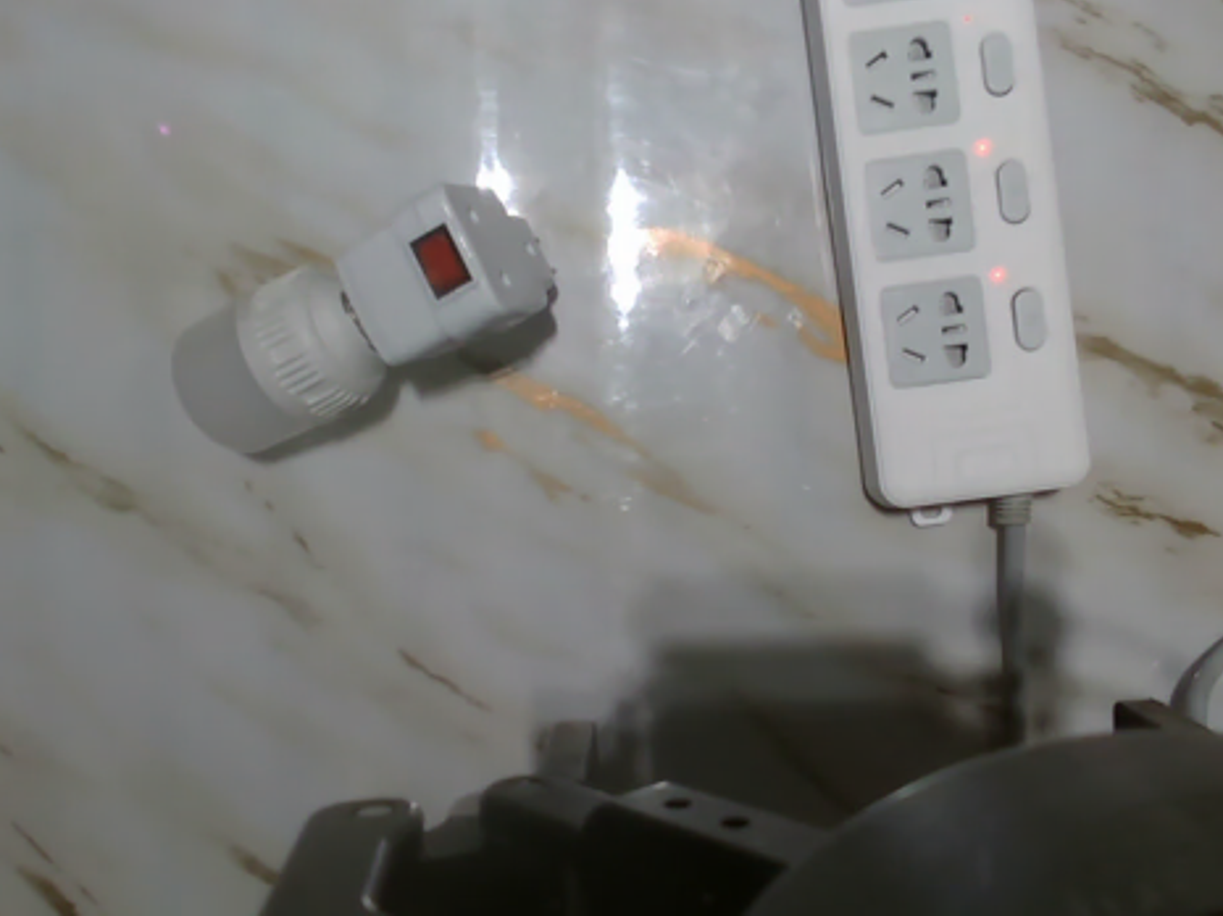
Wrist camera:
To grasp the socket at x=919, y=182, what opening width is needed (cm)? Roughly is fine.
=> ~3 centimetres
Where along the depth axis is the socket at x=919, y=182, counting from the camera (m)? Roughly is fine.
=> ~0.39 metres
